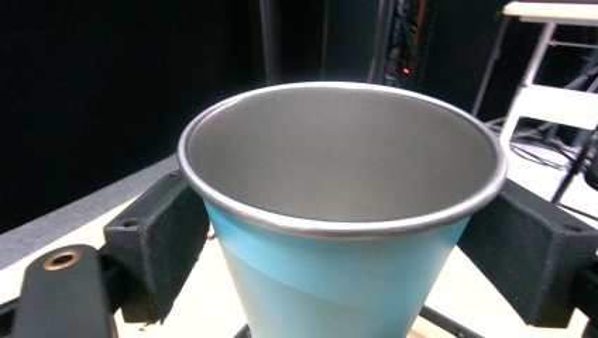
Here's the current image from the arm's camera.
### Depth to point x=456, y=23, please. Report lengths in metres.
Roughly 1.502 m.

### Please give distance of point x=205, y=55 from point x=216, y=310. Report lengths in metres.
Roughly 1.134 m.

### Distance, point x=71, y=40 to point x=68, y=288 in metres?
Roughly 1.090 m.

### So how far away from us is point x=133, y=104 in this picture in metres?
Roughly 1.064 m.

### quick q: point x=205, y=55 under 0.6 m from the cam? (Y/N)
N.

